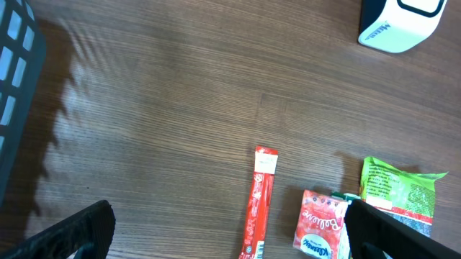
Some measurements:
can u tell if the green packet at <397, 190> is left or right of gripper Answer: right
Ignoring left-right and up-down, how far ahead of the fingers along the tool axis is the green packet at <397, 190>, in millimetres? No need to be exact. Answer: about 179 millimeters
